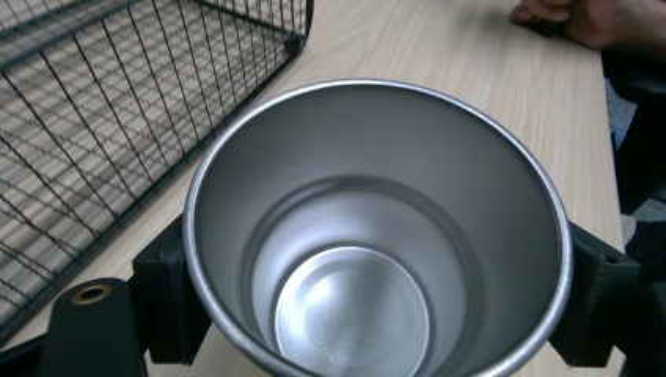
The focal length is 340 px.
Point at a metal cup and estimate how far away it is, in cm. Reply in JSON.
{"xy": [377, 236], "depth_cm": 11.2}
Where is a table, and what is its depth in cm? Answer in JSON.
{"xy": [473, 71], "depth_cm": 32.1}
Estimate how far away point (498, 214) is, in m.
0.080
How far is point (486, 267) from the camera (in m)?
0.084
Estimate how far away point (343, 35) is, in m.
0.335
